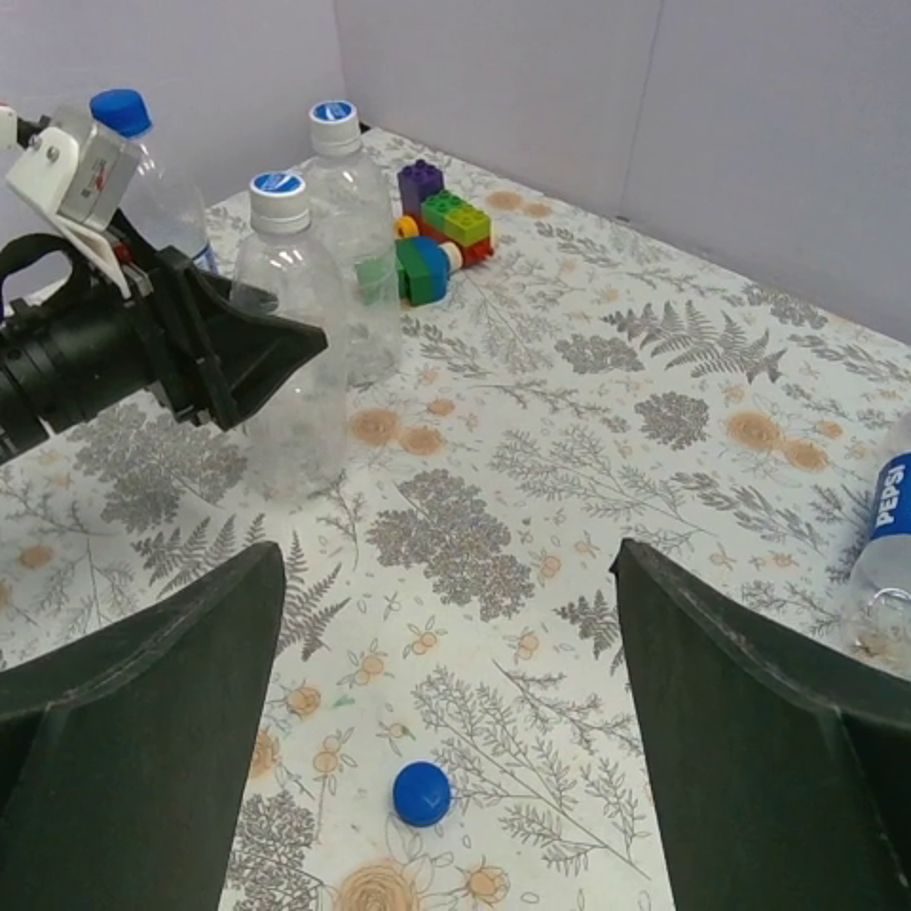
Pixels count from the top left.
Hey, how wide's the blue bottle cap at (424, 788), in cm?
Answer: 2.9
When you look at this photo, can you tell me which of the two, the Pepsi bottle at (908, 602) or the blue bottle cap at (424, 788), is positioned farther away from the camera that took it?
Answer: Pepsi bottle
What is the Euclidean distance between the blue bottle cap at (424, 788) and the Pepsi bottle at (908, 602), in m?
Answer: 0.302
